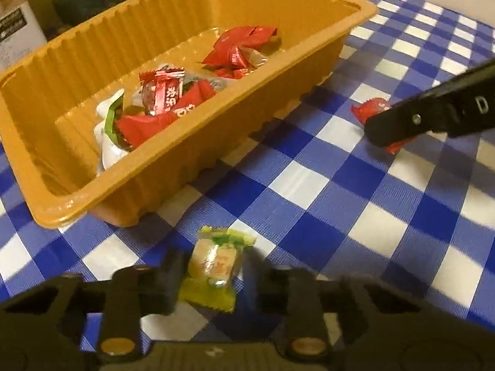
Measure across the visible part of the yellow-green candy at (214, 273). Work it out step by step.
Actual size ≈ 4.1 cm
Opposite edges: (204, 307), (228, 228)
Size in pixels = √((228 - 204)² + (307 - 228)²) = 83 px
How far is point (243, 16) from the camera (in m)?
0.31
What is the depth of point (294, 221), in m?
0.17
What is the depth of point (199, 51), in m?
0.31
